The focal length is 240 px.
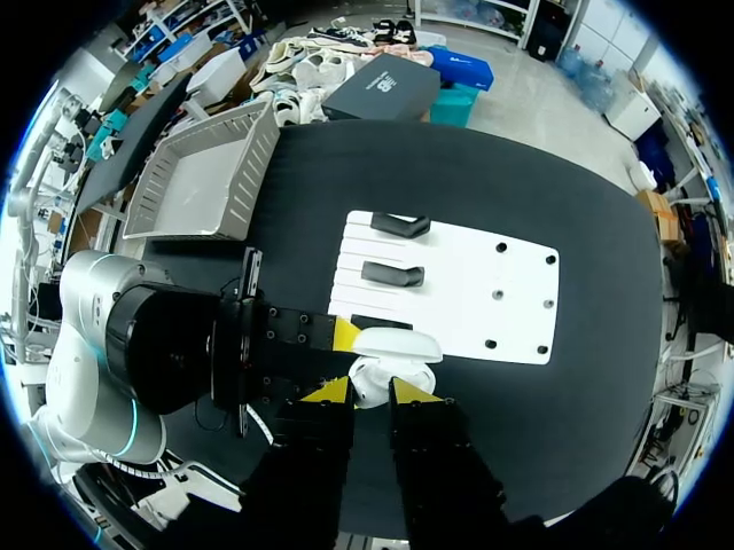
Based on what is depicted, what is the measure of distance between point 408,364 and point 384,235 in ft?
0.64

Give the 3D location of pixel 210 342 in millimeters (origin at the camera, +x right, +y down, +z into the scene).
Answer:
(-102, 34, 125)

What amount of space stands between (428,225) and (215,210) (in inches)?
14.04

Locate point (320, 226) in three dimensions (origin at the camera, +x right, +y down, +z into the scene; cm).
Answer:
(-6.9, -8.3, 31.4)

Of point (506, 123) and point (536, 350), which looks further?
point (506, 123)

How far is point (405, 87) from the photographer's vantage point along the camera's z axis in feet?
1.58

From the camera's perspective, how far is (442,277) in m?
0.28

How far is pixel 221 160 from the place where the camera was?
36.1 centimetres

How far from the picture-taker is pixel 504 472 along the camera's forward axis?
0.791 feet

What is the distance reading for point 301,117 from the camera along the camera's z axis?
0.58 m

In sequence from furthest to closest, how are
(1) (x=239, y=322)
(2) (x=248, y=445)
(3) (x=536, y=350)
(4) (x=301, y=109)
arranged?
(4) (x=301, y=109), (2) (x=248, y=445), (3) (x=536, y=350), (1) (x=239, y=322)

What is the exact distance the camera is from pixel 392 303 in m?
0.28

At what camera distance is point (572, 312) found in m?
0.26

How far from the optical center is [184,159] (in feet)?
1.26

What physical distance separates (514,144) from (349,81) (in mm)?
489

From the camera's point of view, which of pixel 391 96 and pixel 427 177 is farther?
pixel 391 96

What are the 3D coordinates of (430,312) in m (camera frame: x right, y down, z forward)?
(0.068, 0.028, 0.275)

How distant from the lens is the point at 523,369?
25.9 centimetres

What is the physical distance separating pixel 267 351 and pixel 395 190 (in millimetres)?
260

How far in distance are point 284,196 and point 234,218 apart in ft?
0.27

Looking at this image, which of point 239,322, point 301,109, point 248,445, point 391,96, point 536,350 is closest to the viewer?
point 239,322

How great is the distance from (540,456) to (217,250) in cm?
61.3

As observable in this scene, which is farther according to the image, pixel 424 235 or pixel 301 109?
pixel 301 109
